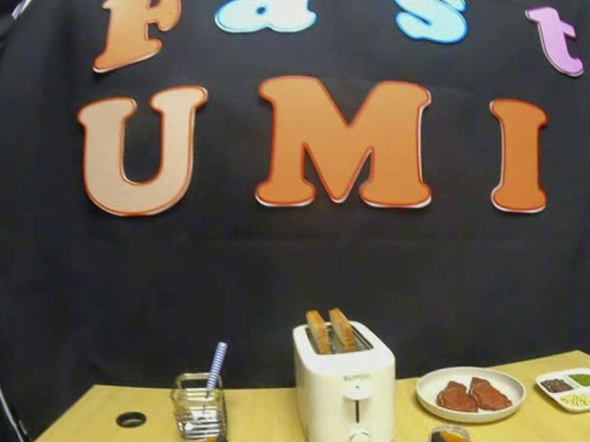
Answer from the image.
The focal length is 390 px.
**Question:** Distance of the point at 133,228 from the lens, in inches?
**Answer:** 28.3in, roughly.

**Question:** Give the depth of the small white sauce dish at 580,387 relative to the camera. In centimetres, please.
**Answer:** 50.2cm from the camera.

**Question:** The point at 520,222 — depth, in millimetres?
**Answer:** The point at 520,222 sits about 781mm away.

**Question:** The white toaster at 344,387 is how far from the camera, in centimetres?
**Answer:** About 40.8cm from the camera.

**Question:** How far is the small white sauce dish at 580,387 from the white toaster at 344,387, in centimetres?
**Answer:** approx 47.4cm

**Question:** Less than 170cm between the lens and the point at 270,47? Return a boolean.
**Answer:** True

